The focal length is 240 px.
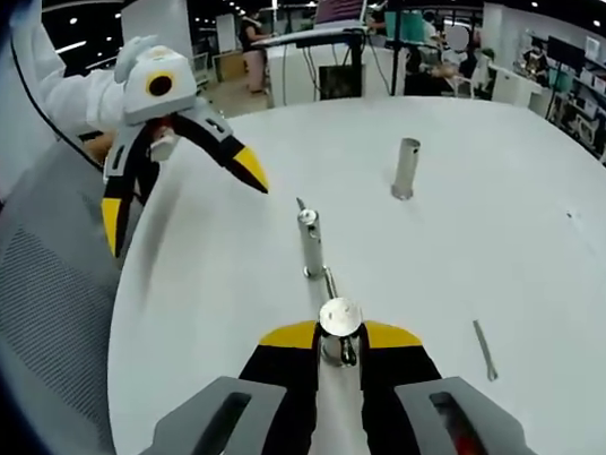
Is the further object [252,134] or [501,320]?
[252,134]

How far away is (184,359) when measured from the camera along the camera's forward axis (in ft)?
0.488

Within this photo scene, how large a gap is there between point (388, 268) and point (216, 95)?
442.2 centimetres

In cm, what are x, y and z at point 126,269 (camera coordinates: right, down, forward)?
(-20.1, 4.9, 21.5)

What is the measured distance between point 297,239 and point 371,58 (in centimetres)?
194.9

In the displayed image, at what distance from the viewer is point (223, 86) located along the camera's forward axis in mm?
4087

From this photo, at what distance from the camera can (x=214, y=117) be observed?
22.1 cm

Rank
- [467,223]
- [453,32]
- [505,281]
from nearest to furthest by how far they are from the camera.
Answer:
1. [505,281]
2. [467,223]
3. [453,32]

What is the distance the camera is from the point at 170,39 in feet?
8.989

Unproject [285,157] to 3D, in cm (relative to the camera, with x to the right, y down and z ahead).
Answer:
(-2.5, -9.7, 32.8)

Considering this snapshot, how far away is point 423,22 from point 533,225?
1.786 metres

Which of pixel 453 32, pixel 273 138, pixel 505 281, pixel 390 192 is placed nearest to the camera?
pixel 505 281

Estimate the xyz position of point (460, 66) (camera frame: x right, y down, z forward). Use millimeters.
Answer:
(1432, -1509, 1510)

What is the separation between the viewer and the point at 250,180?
0.738 ft

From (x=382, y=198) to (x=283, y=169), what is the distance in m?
0.134

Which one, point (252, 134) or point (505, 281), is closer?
point (505, 281)

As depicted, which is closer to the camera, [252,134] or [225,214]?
[225,214]

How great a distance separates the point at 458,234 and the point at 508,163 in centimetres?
23.2

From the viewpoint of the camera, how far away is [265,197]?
10.63 inches

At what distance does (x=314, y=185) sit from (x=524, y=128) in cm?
61.6

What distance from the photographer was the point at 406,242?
20.4 cm

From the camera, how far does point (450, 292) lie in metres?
0.163

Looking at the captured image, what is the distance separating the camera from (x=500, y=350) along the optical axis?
118mm
